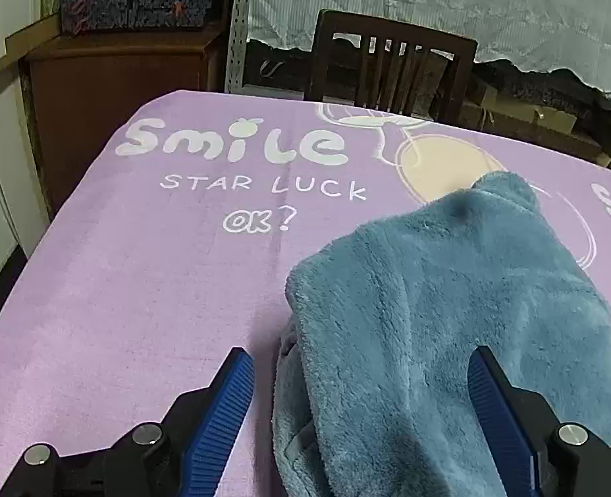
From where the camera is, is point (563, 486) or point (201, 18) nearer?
point (563, 486)

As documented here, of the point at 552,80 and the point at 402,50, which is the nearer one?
the point at 402,50

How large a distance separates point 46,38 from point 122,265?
1126mm

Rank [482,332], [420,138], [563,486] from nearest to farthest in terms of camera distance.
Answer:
1. [563,486]
2. [482,332]
3. [420,138]

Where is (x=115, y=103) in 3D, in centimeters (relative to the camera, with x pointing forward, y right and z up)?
(99.2, -54.0, 39.7)

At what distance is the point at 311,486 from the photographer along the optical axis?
0.460 ft

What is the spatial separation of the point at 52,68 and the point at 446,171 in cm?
110.3

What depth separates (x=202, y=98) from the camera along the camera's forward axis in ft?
1.547

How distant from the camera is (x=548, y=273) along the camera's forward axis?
0.195 m

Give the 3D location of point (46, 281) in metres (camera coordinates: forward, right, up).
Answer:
(0.254, -0.192, -0.023)

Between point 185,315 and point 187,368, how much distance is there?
0.134 ft

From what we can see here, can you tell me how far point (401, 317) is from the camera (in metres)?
0.173

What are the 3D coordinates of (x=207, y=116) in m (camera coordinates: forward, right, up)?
(0.443, -0.116, 0.150)

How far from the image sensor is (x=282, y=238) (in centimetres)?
32.3

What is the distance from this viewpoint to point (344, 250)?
19.7 centimetres

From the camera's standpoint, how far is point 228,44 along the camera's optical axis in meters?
1.059

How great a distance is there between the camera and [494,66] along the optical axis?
965 millimetres

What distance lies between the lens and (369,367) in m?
0.157

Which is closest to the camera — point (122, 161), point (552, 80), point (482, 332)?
point (482, 332)

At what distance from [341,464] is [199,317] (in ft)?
0.498

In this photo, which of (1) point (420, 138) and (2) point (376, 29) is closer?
(1) point (420, 138)

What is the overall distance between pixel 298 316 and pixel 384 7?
2.950 feet

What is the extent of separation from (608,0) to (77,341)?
1326mm
